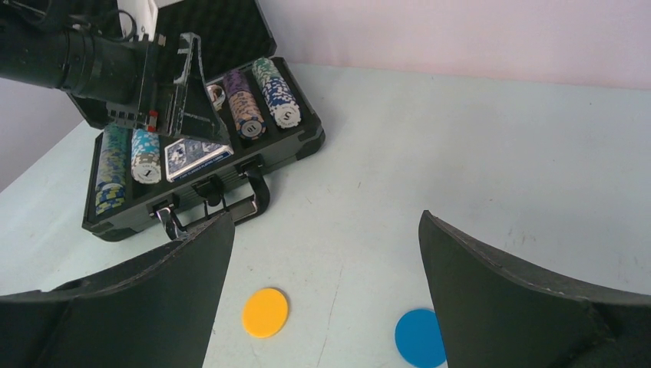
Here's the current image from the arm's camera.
* **the spot at (464, 145) depth beyond the spot at (93, 323):** 36 centimeters
* **less depth (the spot at (356, 274) vs the spot at (579, 90)):** the spot at (356, 274)
* **the spot at (164, 63) camera depth:** 31 centimeters
* **the spot at (543, 116) observed depth:** 42 centimeters
* **depth of the spot at (391, 162):** 43 centimeters
* **the spot at (543, 116) to the spot at (579, 90) dist:** 7 centimeters
